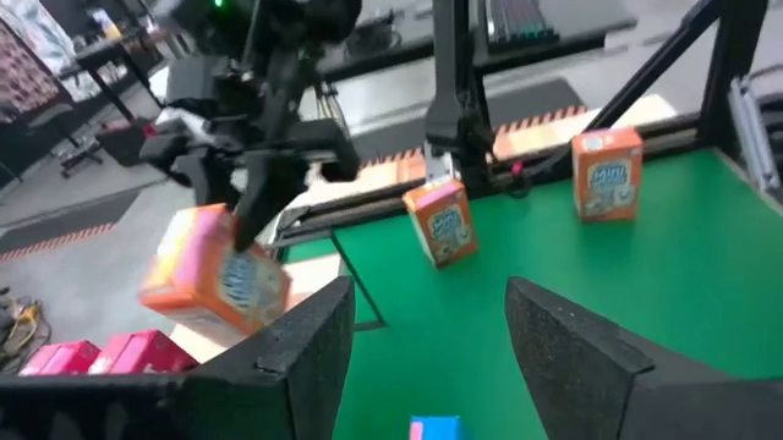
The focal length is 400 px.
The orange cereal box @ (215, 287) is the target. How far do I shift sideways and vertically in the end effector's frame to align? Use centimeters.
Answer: Aligning the claw with the orange cereal box @ (215, 287) in gripper coordinates takes 13.3 centimeters left and 7.8 centimeters down.
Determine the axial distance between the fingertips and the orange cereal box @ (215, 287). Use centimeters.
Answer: Ignoring sideways offset, the orange cereal box @ (215, 287) is ahead of the fingertips along the approach axis by 14.2 centimeters.
